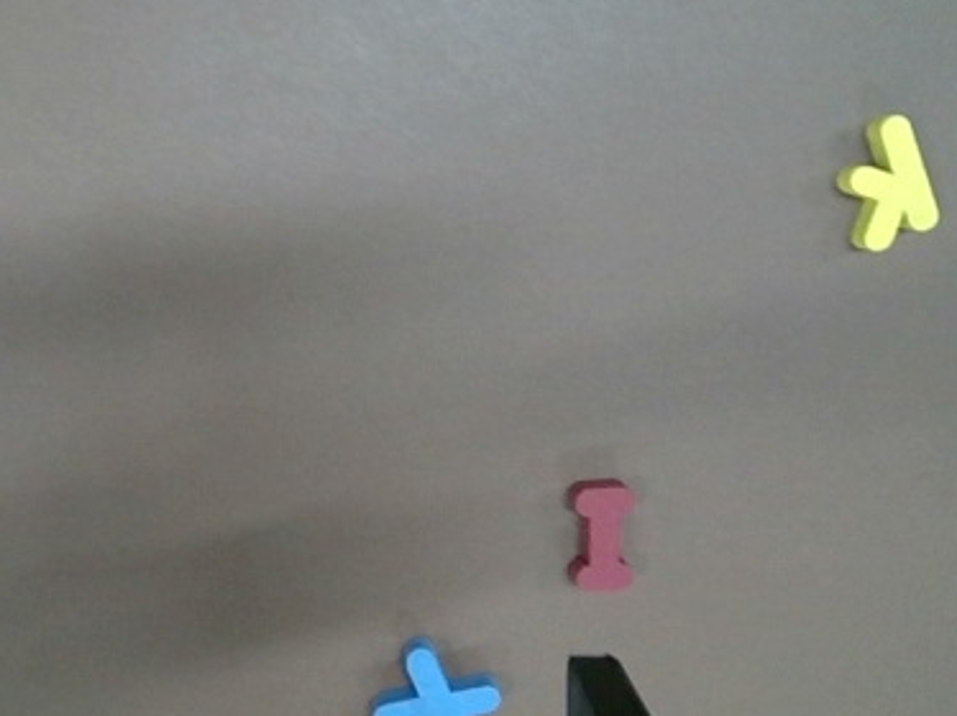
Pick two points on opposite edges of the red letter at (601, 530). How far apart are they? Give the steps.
True size ≈ 3.4 cm
Edge pixels: (601, 479), (601, 591)
Apparent size = 591 − 479 = 112 px
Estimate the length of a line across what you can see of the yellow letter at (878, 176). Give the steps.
True size ≈ 2.9 cm
Edge pixels: (865, 136), (897, 233)
Apparent size = √((897 − 865)² + (233 − 136)²) = 102 px
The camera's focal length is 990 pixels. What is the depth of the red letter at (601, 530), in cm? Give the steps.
Depth = focal length × true size ÷ apparent size = 990 × 3.4 ÷ 112 = 30.1 cm
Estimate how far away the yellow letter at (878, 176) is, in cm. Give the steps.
Depth = focal length × true size ÷ apparent size = 990 × 2.9 ÷ 102 = 28.1 cm
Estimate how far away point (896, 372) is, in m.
0.288
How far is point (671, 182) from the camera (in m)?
0.275
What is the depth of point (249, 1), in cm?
26.1
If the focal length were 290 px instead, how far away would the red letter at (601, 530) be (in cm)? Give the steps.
Depth = focal length × true size ÷ apparent size = 290 × 3.4 ÷ 112 = 8.8 cm
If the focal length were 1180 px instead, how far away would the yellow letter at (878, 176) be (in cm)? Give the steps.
Depth = focal length × true size ÷ apparent size = 1180 × 2.9 ÷ 102 = 33.5 cm
